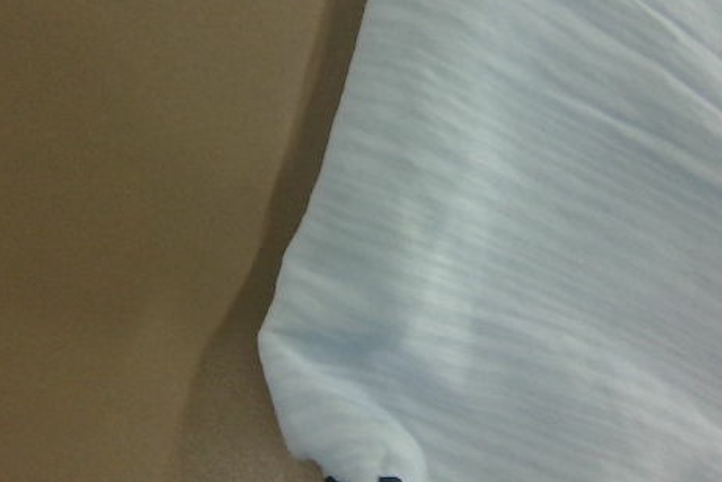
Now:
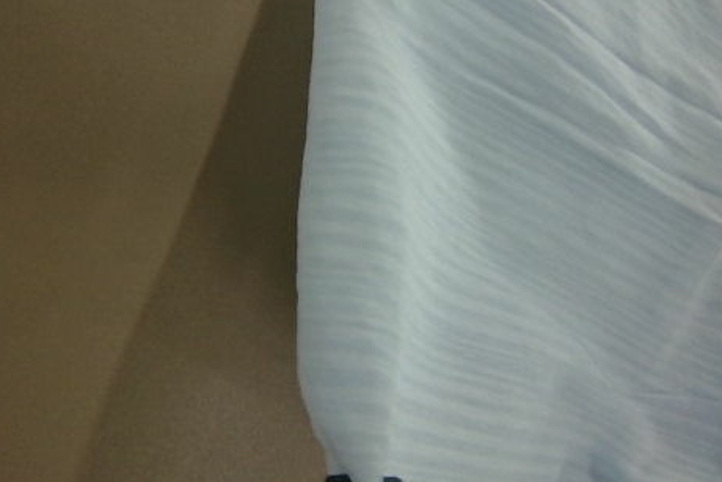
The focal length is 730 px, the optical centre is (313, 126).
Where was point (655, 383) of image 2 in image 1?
out of view
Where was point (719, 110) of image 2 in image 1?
out of view
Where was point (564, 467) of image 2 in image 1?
out of view
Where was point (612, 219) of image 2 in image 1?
out of view
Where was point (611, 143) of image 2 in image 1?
out of view
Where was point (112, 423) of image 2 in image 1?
out of view
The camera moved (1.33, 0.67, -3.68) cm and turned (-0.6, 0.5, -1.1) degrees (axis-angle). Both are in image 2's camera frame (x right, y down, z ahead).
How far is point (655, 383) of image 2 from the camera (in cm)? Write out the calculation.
Same point in image 1: out of view, so can't triangulate
Depth by eye ~ 23.6 cm
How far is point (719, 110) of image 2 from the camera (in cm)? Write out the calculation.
Same point in image 1: out of view, so can't triangulate
Depth by eye ~ 24.3 cm
